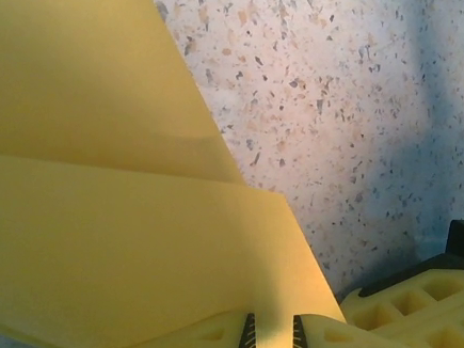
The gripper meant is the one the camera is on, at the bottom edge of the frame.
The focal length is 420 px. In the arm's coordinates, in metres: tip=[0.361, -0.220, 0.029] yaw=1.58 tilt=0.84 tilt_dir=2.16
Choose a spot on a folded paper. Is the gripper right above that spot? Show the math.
Folded paper: at (88, 192)
Where the gripper would land: (261, 327)
Offset right in the image ≈ -0.037 m
Offset up in the image ≈ 0.033 m
Image right, in the arm's axes = (cos(yaw), sin(yaw)) = (cos(1.58), sin(1.58)) = (-0.009, 1.000)
Image up, in the arm's axes = (-sin(yaw), cos(yaw)) = (-1.000, -0.009)
Move = offset right × image right + offset up × image up = -0.037 × (-0.009, 1.000) + 0.033 × (-1.000, -0.009) = (-0.033, -0.037) m
New position = tip + move = (0.361, -0.220) + (-0.033, -0.037) = (0.328, -0.257) m
Distance to move = √((-0.033)² + (-0.037)²) = 0.050 m
Lined up (within 0.02 m)? 0.050 ≥ 0.02, so no
